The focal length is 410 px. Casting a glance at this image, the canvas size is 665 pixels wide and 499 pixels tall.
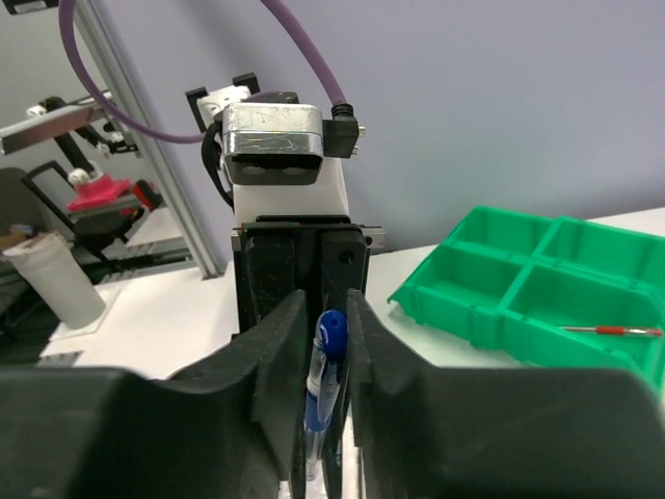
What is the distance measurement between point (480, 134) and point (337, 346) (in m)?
0.672

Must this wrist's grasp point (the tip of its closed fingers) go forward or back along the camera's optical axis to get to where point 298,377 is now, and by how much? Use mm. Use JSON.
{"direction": "back", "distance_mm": 24}

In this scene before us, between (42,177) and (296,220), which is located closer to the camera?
(296,220)

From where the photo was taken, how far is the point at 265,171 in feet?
0.599

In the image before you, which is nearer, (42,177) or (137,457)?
(137,457)

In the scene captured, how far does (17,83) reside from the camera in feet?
6.055

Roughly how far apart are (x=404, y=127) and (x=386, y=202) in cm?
14.8

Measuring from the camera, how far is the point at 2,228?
7.154 feet

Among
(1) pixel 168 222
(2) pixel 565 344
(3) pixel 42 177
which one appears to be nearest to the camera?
(2) pixel 565 344

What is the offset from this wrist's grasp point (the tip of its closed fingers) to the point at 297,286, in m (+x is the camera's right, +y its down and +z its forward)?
(-0.016, 0.001, 0.052)

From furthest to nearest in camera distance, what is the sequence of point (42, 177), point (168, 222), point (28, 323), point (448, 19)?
point (28, 323) > point (42, 177) > point (168, 222) > point (448, 19)

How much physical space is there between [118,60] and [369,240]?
2.043 ft

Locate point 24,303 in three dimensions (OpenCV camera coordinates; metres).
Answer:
(-2.051, 0.365, 2.606)

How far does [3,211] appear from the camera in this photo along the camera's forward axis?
2134 mm

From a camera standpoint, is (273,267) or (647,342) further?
(647,342)

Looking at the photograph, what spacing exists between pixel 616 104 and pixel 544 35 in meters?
0.183

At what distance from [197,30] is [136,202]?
0.847 meters

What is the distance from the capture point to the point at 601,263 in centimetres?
61.5

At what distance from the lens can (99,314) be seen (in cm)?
81.5

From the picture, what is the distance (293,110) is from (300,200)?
1.97 inches

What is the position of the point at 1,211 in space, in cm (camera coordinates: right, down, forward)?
(-180.0, -18.5, 213.5)

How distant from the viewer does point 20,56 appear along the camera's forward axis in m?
1.784

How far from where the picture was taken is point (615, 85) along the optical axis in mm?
667

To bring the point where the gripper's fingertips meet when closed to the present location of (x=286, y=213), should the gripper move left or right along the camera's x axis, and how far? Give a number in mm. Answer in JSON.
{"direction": "left", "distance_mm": 22}

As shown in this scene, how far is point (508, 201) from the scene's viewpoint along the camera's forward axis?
0.785 metres

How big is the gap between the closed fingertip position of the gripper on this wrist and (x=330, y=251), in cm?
5.0

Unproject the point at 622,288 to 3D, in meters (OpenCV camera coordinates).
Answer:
(0.344, 0.051, 0.493)
